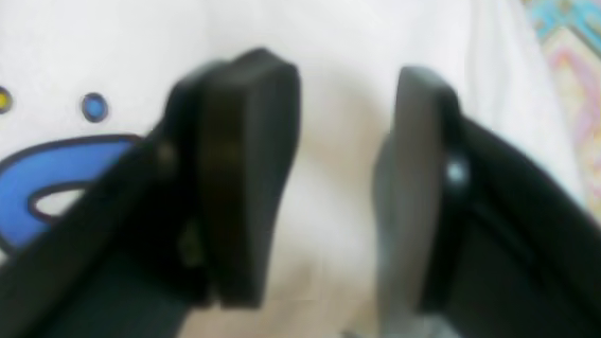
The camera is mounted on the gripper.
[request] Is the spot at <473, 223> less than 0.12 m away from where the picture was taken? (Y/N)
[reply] Y.
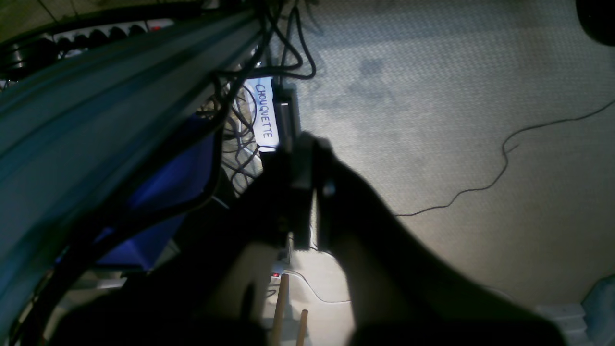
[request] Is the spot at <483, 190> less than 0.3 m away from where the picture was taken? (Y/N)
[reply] N.
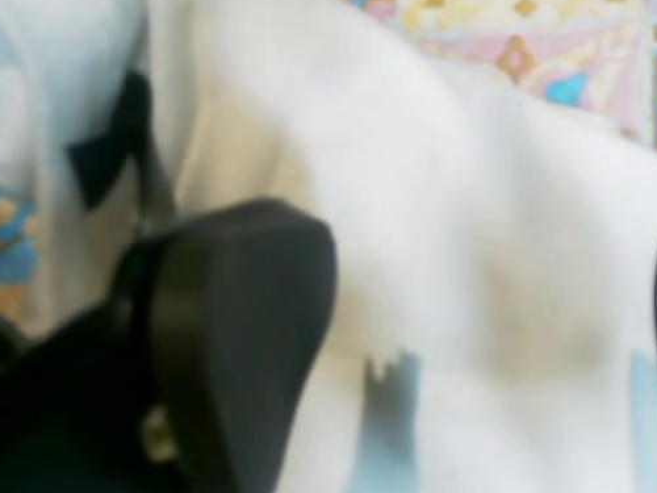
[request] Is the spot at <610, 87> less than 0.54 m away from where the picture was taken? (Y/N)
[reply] Y.
